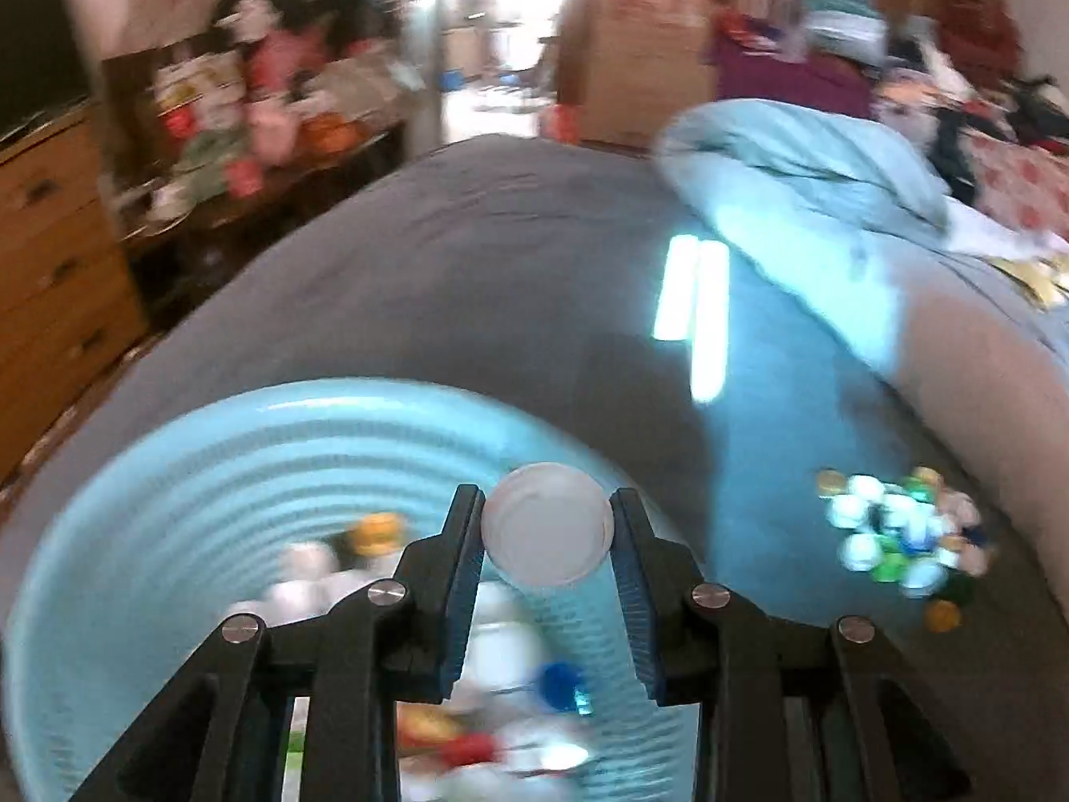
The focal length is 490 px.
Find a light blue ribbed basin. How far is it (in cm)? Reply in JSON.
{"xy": [179, 530], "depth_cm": 23.3}
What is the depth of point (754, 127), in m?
0.774
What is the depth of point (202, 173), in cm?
103.7
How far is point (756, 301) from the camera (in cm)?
63.9
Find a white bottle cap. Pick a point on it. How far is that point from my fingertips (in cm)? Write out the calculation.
Where the fingertips would meet: at (541, 502), depth ≈ 13.1 cm
White bottle cap: at (548, 516), depth ≈ 11.2 cm
Ahead = object depth - fingertip depth = 11.2 - 13.1 = -1.9 cm
Right of the fingertips ≈ 0.2 cm
Down from the fingertips ≈ -0.1 cm
Distance = √(ahead² + right² + down²) = √((-1.9)² + 0.2² + (-0.1)²) = 1.9 cm
